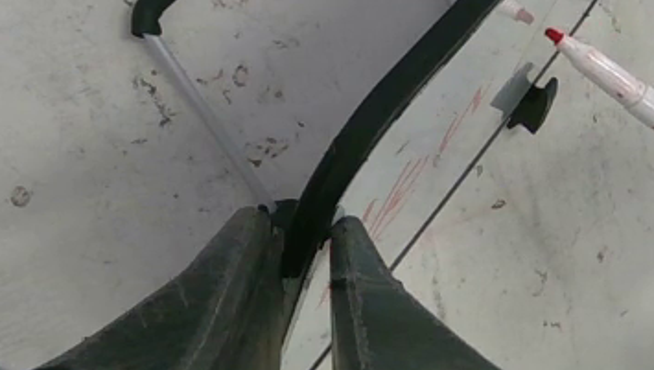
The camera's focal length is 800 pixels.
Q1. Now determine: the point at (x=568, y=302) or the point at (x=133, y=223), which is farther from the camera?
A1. the point at (x=568, y=302)

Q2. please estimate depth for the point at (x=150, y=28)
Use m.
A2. roughly 0.294 m

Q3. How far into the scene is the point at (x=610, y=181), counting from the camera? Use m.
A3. roughly 0.483 m

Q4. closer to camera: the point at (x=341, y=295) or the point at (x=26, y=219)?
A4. the point at (x=341, y=295)

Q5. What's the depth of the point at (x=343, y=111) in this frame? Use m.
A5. roughly 0.355 m

